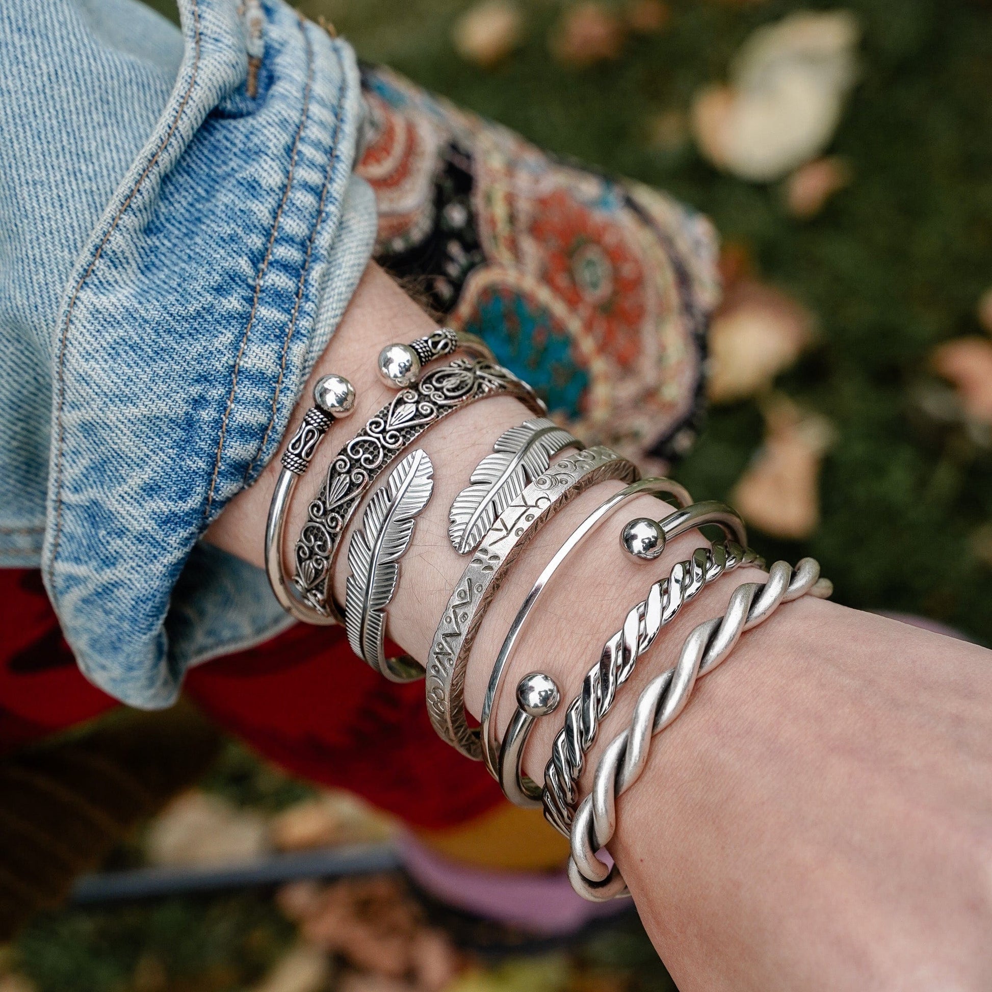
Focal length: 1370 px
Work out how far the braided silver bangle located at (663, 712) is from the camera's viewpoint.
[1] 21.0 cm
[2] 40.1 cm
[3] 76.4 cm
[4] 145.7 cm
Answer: [1] 21.0 cm
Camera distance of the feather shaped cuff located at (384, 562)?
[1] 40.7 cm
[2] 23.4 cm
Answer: [2] 23.4 cm
